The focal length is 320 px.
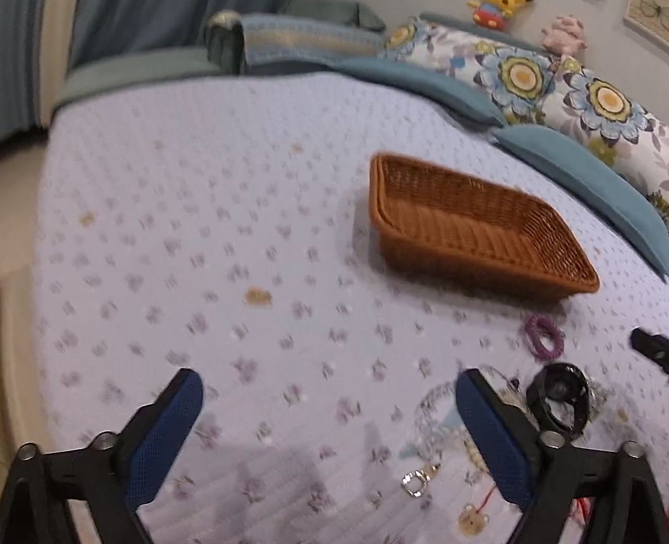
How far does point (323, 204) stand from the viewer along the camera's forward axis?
38.3 centimetres

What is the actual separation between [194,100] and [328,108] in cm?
32.2

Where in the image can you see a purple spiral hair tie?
[544,336]

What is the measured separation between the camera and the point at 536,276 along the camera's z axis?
0.271 m

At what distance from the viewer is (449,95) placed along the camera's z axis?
795 mm

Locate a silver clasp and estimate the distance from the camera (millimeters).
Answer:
(420, 483), 165 millimeters

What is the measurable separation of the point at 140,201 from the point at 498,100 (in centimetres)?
107.5

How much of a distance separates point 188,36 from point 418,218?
2.163 m

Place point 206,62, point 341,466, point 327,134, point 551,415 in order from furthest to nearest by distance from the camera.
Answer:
point 206,62 > point 327,134 > point 551,415 > point 341,466

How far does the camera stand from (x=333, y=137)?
0.558 m

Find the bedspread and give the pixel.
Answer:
(208,236)

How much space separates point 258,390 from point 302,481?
6.4cm

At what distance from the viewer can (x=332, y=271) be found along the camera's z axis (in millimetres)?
294

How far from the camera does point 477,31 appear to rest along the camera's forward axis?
3.180 feet

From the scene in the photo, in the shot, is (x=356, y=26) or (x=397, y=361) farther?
(x=356, y=26)

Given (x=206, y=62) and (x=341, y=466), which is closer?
(x=341, y=466)

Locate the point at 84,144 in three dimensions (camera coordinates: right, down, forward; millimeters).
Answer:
(-425, -221, 398)

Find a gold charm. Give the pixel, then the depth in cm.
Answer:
(473,519), 14.5 cm

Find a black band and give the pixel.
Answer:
(561,404)

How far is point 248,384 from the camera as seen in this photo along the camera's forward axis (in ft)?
0.637

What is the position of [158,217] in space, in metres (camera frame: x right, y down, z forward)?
(-0.182, -0.058, 0.296)

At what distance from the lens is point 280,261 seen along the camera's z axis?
289 mm

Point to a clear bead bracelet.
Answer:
(435,409)
